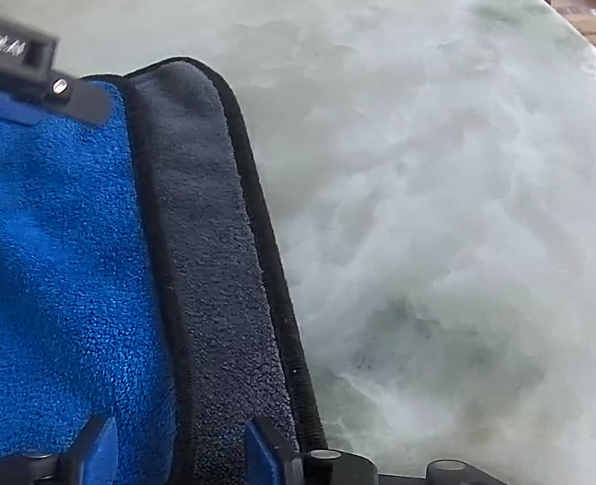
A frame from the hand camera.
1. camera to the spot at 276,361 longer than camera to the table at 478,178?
nope
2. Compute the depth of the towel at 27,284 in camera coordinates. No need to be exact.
It's roughly 0.21 meters from the lens.
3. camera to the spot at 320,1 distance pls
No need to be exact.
Somewhere near 0.35 meters.
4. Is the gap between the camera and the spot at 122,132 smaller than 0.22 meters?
nope
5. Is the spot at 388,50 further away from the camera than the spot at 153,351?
yep
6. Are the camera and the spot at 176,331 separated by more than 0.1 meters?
yep
